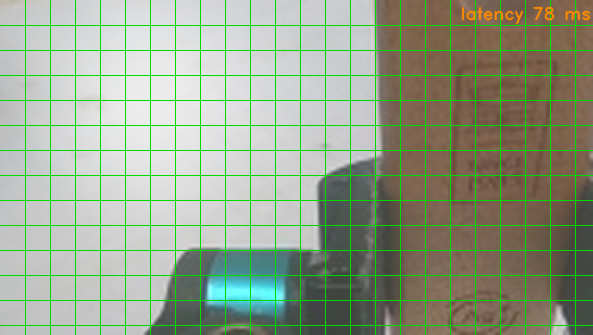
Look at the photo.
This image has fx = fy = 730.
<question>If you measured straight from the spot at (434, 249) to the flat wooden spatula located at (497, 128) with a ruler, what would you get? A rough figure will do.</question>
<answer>The flat wooden spatula located at (497, 128) lies at a distance from the spot at (434, 249) of about 18 mm.</answer>
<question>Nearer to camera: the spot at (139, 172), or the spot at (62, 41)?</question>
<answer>Between the spot at (62, 41) and the spot at (139, 172), the nearer to the camera turns out to be the spot at (139, 172).</answer>
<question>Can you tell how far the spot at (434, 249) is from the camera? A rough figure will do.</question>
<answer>Measured from the camera, the spot at (434, 249) is 89 mm away.</answer>
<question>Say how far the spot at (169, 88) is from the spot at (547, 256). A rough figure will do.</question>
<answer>Between the spot at (169, 88) and the spot at (547, 256), the distance is 412 mm.</answer>
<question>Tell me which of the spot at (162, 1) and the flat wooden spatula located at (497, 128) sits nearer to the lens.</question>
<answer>Checking the spot at (162, 1) against the flat wooden spatula located at (497, 128), the one with less depth is the flat wooden spatula located at (497, 128).</answer>
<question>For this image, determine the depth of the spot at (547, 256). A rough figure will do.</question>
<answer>The distance between the lens and the spot at (547, 256) is 89 mm.</answer>
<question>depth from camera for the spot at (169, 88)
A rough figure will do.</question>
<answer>The spot at (169, 88) has a depth from the camera of 481 mm.</answer>
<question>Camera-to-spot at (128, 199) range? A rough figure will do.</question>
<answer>The camera's distance to the spot at (128, 199) comes out to 396 mm.</answer>
